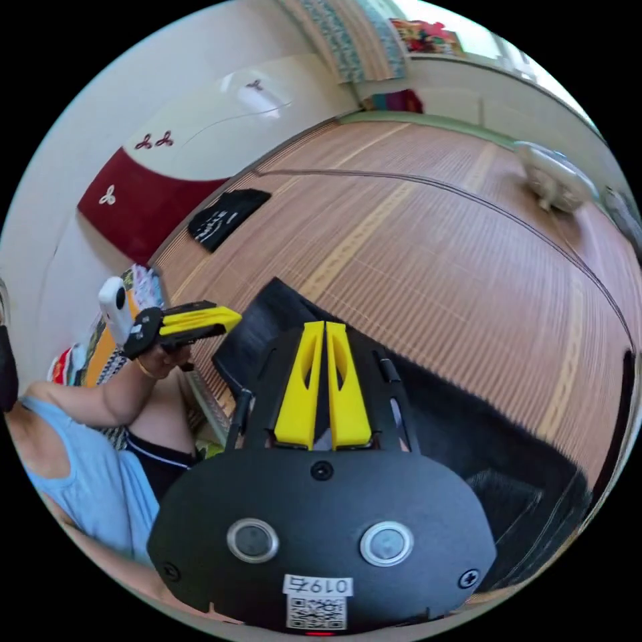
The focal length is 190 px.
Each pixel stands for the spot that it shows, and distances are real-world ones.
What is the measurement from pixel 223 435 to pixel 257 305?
1.204ft

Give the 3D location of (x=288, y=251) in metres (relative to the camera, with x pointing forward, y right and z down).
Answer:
(0.540, -0.108, -0.232)

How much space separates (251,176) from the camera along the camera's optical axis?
1.052m

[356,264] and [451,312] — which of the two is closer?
[451,312]

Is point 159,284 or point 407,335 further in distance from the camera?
point 159,284

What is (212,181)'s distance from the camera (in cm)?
95.8

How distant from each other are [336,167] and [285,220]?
419mm

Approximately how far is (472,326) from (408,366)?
15.5cm

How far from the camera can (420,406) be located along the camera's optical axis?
0.893 feet

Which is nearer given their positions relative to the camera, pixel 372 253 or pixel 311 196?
pixel 372 253

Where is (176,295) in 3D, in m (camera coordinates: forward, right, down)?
(0.740, -0.717, -0.153)

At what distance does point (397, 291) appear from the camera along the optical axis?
37.2 cm

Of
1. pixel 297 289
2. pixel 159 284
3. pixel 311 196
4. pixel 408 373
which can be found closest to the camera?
pixel 408 373

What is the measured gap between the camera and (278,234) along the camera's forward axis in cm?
60.1

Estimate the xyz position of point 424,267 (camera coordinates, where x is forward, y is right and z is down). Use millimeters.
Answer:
(369, 222, -133)

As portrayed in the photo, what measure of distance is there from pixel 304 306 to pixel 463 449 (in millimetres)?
412

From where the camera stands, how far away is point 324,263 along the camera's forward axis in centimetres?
47.0

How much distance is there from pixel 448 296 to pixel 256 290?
0.491 metres

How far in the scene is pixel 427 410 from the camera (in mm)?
265

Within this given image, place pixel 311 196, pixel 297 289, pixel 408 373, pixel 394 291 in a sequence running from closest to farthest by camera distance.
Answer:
pixel 408 373
pixel 394 291
pixel 297 289
pixel 311 196

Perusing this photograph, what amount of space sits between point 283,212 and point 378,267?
501 mm

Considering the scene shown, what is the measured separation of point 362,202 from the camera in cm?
52.1

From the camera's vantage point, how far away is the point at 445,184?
1.456 ft
